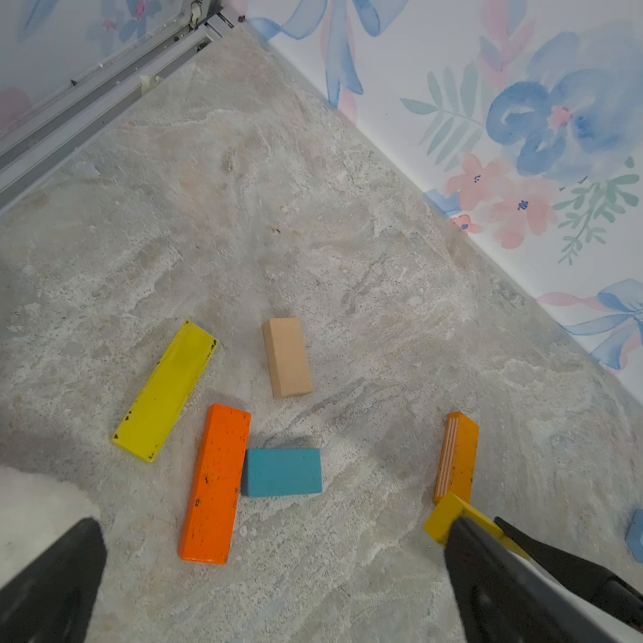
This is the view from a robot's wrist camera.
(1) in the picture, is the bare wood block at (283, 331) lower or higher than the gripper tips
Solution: In the picture, the bare wood block at (283, 331) appears higher than the gripper tips.
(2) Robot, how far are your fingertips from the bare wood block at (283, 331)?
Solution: About 0.200 m straight-line.
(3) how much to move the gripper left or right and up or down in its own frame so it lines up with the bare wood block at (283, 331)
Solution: Shift 0.004 m right and 0.047 m down.
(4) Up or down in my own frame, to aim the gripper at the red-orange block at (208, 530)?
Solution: It's down.
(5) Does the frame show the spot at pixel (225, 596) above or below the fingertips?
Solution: In the frame, the spot at pixel (225, 596) is below the fingertips.
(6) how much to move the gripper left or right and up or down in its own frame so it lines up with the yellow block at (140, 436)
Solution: Move the gripper 0.085 m left and 0.069 m down.
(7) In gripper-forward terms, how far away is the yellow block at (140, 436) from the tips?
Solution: 0.108 m from the fingertips.
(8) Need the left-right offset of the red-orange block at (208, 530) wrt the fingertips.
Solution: 0.043 m left, more or less.
